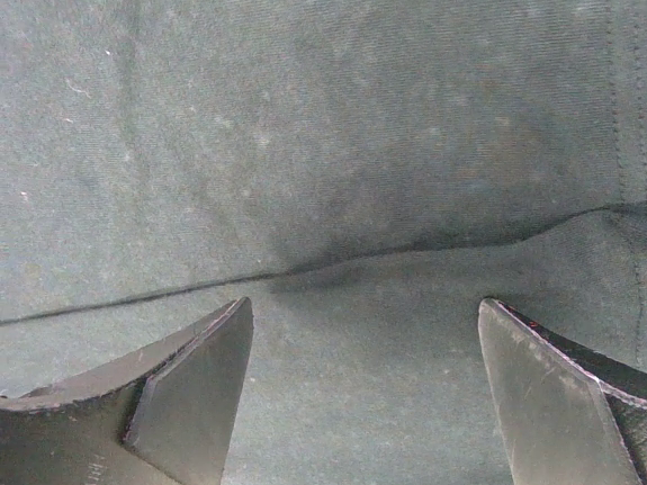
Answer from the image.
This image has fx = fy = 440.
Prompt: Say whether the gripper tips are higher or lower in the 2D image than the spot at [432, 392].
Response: Higher

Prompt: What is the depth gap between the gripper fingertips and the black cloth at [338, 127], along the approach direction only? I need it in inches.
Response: 1.3

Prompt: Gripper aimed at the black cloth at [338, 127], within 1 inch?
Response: No

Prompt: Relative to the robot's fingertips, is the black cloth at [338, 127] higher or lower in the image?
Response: Higher

